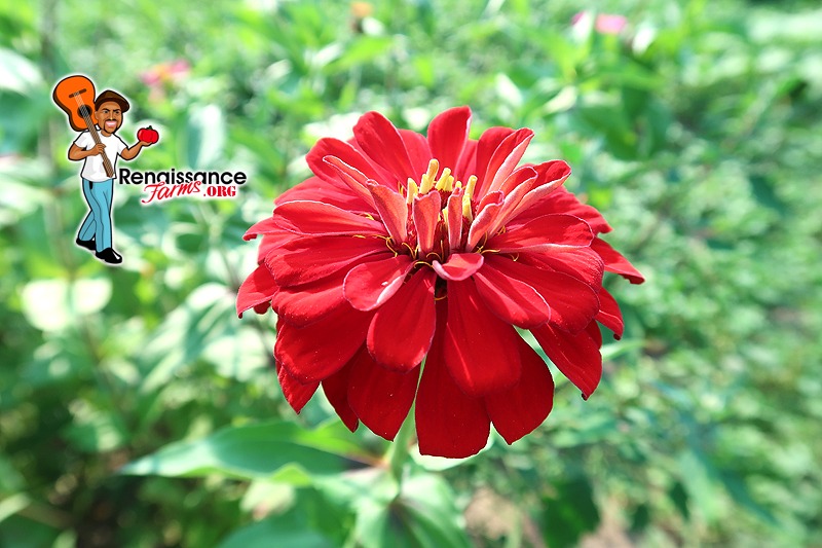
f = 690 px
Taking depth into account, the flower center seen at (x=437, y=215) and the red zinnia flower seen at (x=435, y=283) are 0.015 metres apart.
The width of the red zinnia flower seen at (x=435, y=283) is 0.084 metres.
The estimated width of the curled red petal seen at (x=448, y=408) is 0.014 metres.
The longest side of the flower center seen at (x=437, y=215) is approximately 0.023 metres.
